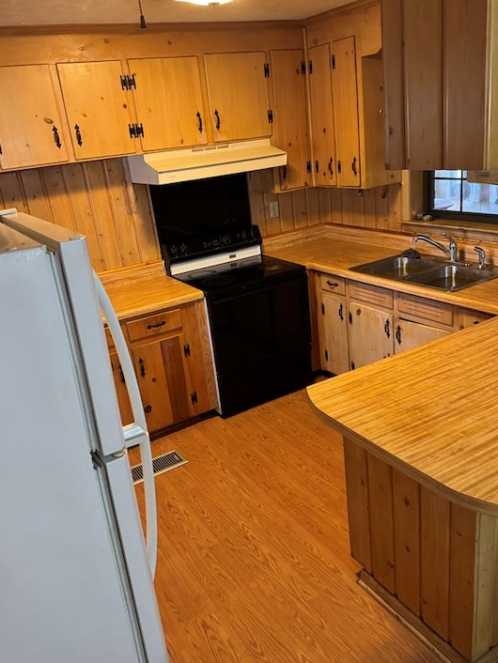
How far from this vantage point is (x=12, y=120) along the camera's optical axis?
118 inches

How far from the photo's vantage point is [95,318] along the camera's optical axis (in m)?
1.01

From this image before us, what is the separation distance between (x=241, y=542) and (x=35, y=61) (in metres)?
2.73

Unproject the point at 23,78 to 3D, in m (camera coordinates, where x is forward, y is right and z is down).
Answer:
(2.99, -1.21, -1.36)

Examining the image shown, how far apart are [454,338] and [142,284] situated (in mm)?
2195

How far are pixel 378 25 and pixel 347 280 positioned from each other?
4.97 ft

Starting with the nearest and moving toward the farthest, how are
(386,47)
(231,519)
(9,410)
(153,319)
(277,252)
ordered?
(9,410), (386,47), (231,519), (153,319), (277,252)

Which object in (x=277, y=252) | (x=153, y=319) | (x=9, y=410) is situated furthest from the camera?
(x=277, y=252)

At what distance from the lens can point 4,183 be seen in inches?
130

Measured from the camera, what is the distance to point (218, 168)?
351 cm

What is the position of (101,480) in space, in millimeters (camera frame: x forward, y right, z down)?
(1093, -292, 294)

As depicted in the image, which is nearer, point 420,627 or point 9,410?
point 9,410

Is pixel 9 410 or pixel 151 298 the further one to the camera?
pixel 151 298

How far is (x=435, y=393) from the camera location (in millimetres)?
1810

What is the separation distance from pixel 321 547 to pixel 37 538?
1.76m

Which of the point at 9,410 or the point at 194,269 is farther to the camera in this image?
the point at 194,269

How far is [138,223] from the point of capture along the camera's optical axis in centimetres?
375

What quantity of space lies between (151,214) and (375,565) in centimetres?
262

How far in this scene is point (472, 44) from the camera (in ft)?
3.56

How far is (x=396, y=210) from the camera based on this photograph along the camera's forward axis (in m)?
3.88

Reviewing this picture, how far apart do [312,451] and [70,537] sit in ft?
7.65

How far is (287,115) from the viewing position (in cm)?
387

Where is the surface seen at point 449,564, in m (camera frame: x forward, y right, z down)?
(1.76, 0.64, 0.75)
